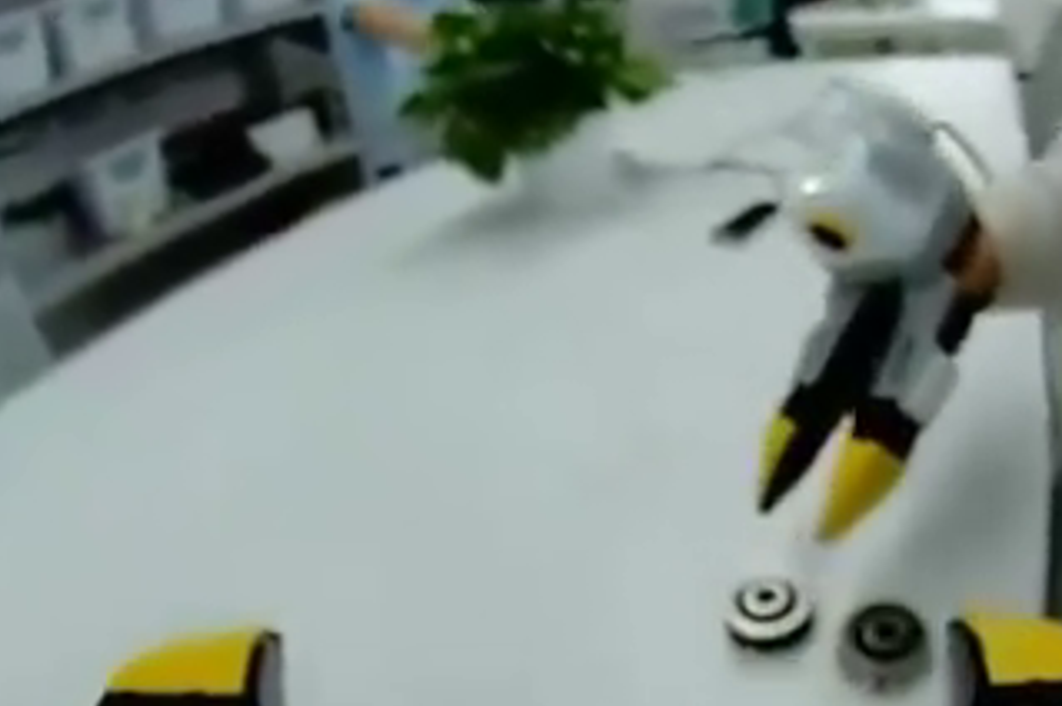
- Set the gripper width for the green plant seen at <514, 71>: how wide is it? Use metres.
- About 0.279 metres, judging by the image.
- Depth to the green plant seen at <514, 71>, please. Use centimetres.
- Depth: 83.2 centimetres.
